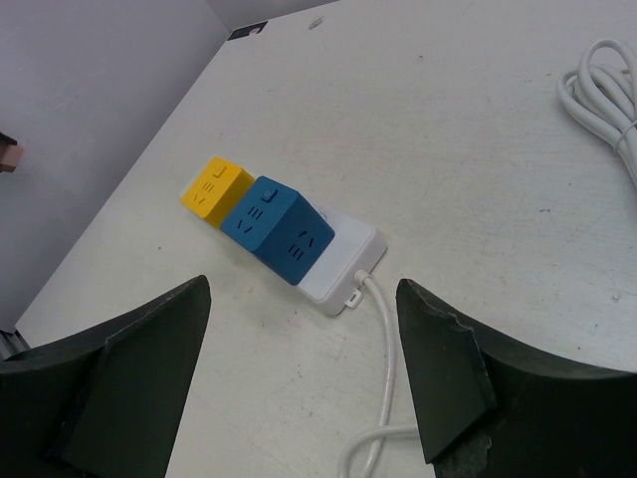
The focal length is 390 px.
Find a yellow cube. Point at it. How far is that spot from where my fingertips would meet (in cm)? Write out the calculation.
Where the fingertips would meet: pixel (302, 288), depth ≈ 14.9 cm
Yellow cube: pixel (220, 186), depth ≈ 35.6 cm
Ahead = object depth − fingertip depth = 35.6 − 14.9 = 20.7 cm
Right of the fingertips ≈ -8.3 cm
Down from the fingertips ≈ -7.0 cm
Straight-line distance = √(ahead² + right² + down²) = √(20.7² + (-8.3)² + (-7.0)²) = 23.4 cm
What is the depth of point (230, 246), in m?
0.451
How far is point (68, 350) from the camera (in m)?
0.079
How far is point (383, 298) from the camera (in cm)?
31.2
